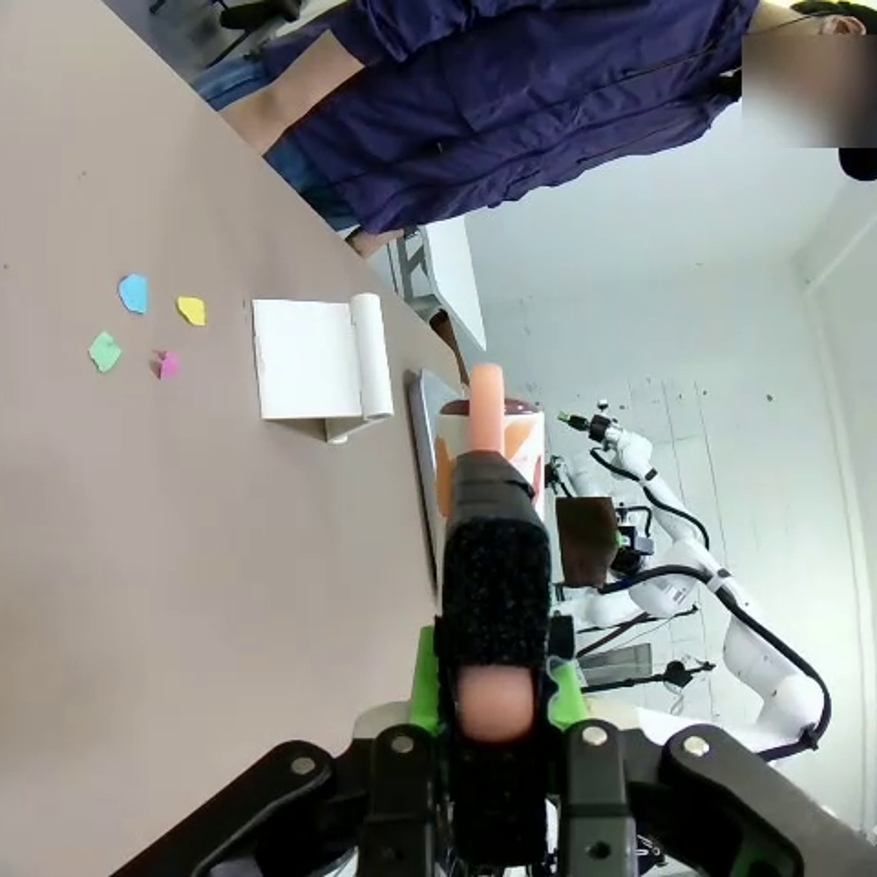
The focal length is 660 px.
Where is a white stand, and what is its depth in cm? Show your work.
Pixel: (322, 364)
Opposite edges: (258, 374), (388, 365)
Apparent size = sqrt((388 - 258)**2 + (374 - 365)**2) = 130 px
Physical size ~ 10.8 cm
Distance = focal length * physical size / apparent size = 660 * 10.8 / 130 = 54.8 cm
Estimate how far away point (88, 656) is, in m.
0.290
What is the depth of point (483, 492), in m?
0.128
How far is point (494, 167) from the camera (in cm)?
85.0
